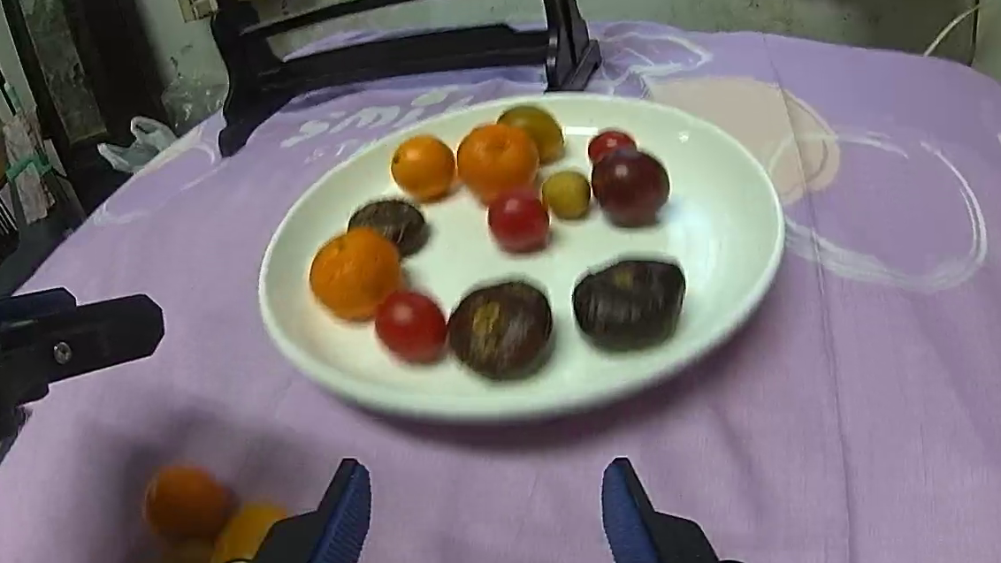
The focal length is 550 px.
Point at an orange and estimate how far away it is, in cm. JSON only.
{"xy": [354, 275], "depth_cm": 23.5}
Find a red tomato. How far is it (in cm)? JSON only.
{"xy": [408, 318], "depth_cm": 21.1}
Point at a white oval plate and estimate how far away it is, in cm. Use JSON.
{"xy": [722, 218], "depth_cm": 24.6}
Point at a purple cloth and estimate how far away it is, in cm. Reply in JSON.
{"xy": [949, 414], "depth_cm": 15.3}
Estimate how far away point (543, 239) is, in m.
0.27
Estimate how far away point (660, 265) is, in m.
0.20
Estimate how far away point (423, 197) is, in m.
0.31
